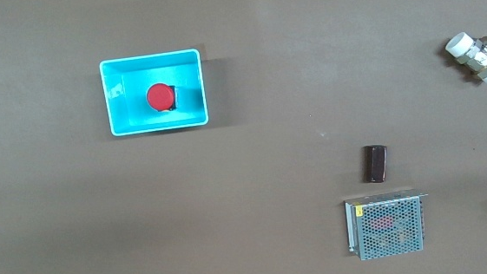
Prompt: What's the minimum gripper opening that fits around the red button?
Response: 1.5 inches

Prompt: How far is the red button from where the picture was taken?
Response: 18.8 inches

